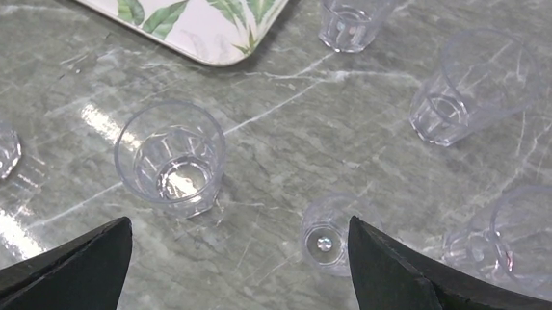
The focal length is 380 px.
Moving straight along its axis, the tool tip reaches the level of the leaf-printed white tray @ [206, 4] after 348 mm.
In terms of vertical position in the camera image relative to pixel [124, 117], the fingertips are further down.
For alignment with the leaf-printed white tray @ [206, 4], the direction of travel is left.
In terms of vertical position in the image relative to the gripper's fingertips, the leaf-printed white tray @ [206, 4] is further up.
